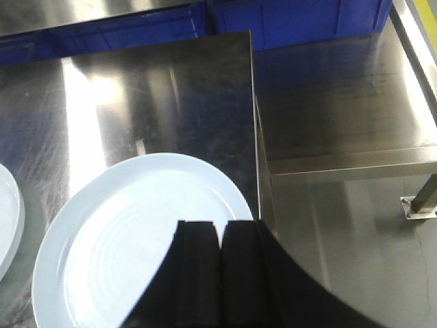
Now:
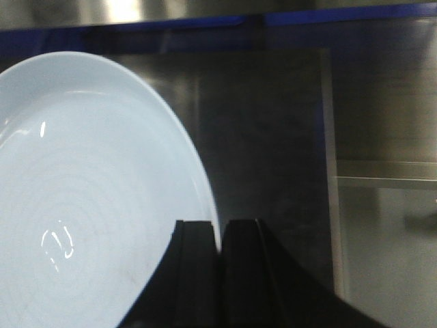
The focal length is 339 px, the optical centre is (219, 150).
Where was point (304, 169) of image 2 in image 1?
[232, 115]
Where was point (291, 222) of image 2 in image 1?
[221, 154]
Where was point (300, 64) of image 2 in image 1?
[230, 44]
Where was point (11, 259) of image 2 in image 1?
out of view
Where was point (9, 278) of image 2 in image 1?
out of view
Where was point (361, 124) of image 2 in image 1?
[318, 128]
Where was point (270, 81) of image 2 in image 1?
[206, 58]
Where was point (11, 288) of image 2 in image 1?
out of view
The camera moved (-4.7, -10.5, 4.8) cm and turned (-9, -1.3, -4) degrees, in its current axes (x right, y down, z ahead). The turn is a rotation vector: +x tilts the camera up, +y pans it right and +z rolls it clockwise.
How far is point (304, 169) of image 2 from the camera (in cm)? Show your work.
Same point in image 1: (232, 115)
Lens distortion: small
Without the rotation = (232, 115) rotated by (9, 1.3, 4) degrees = (245, 61)
Parallax in y = 61 - 169 = -108 px
Pixels from centre = 61 - 150 = -89 px
Depth = (focal length * move down - pixels from centre * move ahead) / parallax = (339 * (-10.5) - (-89) * 4.8) / (-108) = (-3559.5 - (-427.2)) / (-108) = -3132.3 / (-108) = 29.0 cm
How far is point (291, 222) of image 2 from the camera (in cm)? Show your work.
Same point in image 1: (221, 154)
Lens distortion: small
Without the rotation = (221, 154) rotated by (9, 1.3, 4) degrees = (230, 101)
Parallax in y = 101 - 222 = -121 px
Pixels from centre = 101 - 150 = -49 px
Depth = (focal length * move down - pixels from centre * move ahead) / parallax = (339 * (-10.5) - (-49) * 4.8) / (-121) = (-3559.5 - (-235.2)) / (-121) = -3324.3 / (-121) = 27.5 cm
